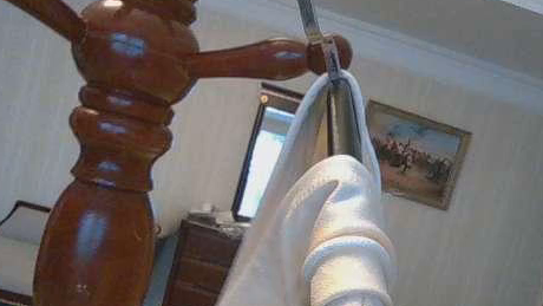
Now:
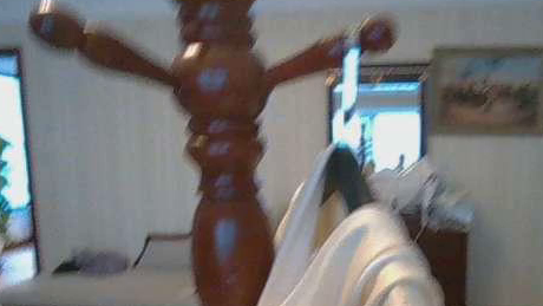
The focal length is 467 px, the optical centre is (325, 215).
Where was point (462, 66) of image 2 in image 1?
[391, 125]
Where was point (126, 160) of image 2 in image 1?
[19, 113]
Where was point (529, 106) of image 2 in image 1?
[439, 180]
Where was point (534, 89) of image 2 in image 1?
[447, 166]
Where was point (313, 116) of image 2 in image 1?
[237, 128]
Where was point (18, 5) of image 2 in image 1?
out of view
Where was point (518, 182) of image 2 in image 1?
[413, 247]
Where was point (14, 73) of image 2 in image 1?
out of view
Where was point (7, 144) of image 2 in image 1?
out of view
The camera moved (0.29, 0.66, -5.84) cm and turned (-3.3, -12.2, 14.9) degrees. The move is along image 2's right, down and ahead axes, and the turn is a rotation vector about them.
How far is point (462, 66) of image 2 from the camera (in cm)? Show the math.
Match in image 1: (391, 125)
Lens distortion: small
Without the rotation = (391, 125) rotated by (3.3, 12.2, -14.9) degrees = (466, 63)
Parallax in x = 466 - 462 = 4 px, too small to triangulate
Estimated depth ≈ 326.4 cm
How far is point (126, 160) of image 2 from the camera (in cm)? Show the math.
Match in image 1: (19, 113)
Lens distortion: small
Without the rotation = (19, 113) rotated by (3.3, 12.2, -14.9) degrees = (126, 160)
Parallax in x = 126 - 126 = 0 px, too small to triangulate
Estimated depth ≈ 358.0 cm
